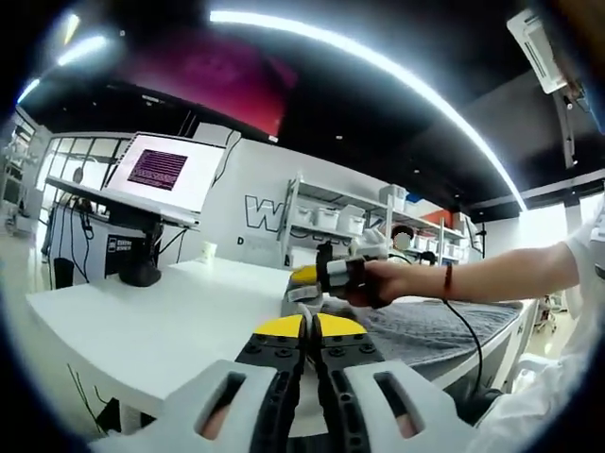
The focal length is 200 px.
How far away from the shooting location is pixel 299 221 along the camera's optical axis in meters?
2.619

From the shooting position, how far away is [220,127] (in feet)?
8.563

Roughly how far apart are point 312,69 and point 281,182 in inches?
70.19

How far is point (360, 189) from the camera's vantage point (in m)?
3.564

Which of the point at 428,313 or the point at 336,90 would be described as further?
the point at 336,90

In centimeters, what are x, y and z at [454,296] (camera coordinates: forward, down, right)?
(23.3, 11.1, 23.2)

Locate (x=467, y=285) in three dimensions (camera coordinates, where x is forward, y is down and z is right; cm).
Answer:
(22.1, 9.1, 24.8)

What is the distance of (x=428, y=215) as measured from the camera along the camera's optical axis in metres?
3.969

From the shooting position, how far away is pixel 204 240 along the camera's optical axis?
98.39 inches

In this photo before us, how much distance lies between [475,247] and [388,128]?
2083mm

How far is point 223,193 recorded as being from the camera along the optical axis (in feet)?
8.726

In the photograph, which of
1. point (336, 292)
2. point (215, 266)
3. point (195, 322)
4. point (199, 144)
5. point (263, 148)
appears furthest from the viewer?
point (263, 148)

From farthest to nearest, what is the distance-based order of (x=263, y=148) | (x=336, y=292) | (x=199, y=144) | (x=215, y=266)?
(x=263, y=148), (x=215, y=266), (x=199, y=144), (x=336, y=292)

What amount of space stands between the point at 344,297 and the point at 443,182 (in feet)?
14.210

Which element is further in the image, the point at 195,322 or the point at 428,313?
the point at 428,313

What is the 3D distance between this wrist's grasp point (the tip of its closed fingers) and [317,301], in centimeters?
20.2

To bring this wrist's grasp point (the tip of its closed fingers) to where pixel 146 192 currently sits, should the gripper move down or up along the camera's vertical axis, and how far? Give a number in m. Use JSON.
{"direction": "up", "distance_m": 0.136}

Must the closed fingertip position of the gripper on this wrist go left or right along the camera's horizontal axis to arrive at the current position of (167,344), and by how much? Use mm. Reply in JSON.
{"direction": "left", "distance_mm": 107}

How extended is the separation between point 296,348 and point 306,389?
6.5 cm

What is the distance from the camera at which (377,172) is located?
358.0cm

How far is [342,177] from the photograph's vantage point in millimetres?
3473

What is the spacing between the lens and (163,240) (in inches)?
85.26

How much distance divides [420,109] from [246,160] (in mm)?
2730

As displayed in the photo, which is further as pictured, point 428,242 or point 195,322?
point 428,242

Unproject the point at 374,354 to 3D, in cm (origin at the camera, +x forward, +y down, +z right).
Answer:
(6.5, 5.2, 2.8)

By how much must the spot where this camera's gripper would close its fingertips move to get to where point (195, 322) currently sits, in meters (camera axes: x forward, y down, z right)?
(0.049, 0.053, -0.116)

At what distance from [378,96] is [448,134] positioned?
133.3 cm
